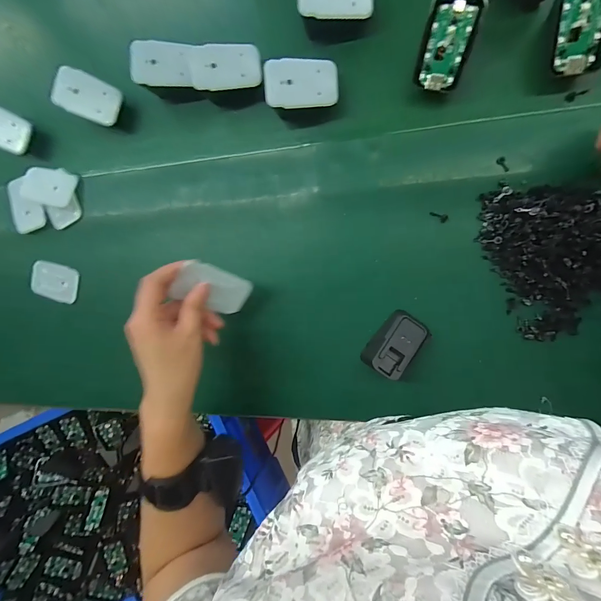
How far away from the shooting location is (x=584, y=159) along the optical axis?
28.8cm

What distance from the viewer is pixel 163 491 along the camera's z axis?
0.287 m

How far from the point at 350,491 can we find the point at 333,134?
320mm

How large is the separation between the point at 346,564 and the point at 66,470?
60.8cm

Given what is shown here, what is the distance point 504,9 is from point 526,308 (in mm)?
276

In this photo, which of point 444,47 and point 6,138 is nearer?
point 444,47

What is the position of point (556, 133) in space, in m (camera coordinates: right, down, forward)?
(0.236, -0.154, 0.295)

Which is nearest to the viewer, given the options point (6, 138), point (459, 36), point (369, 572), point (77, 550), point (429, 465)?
point (369, 572)

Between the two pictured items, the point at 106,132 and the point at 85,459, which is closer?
the point at 106,132

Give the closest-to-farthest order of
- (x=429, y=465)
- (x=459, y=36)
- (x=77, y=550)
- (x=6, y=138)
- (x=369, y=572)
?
(x=369, y=572) < (x=429, y=465) < (x=459, y=36) < (x=6, y=138) < (x=77, y=550)

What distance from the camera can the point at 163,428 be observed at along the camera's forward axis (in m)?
0.283

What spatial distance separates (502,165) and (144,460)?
421mm

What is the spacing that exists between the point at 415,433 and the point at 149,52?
16.90 inches

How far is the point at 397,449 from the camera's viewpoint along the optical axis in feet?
0.730

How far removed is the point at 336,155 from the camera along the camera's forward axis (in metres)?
0.330

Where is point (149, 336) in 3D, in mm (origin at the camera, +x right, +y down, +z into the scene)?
(-127, 30, 270)

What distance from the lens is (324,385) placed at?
1.329ft

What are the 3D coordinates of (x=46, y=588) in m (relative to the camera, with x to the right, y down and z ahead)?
(-0.439, 0.496, 0.552)

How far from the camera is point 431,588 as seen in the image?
5.76 inches

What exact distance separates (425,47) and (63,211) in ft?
1.398

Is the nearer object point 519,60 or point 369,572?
point 369,572

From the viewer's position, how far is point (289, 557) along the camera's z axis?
7.79 inches

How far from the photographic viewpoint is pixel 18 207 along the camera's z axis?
38.5cm
